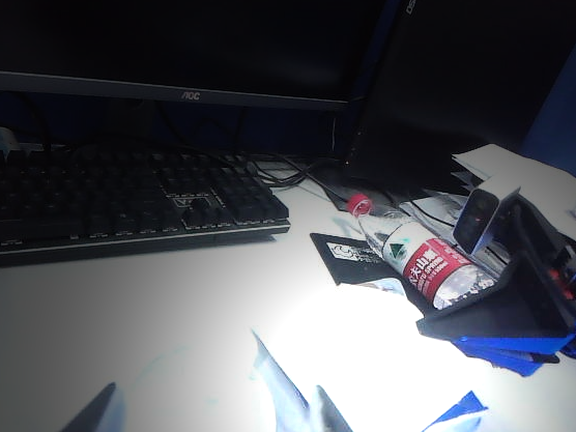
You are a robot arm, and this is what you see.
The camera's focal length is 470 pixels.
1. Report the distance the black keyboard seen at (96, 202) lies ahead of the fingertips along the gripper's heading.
0.330 m.
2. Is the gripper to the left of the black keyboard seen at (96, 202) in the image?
No.
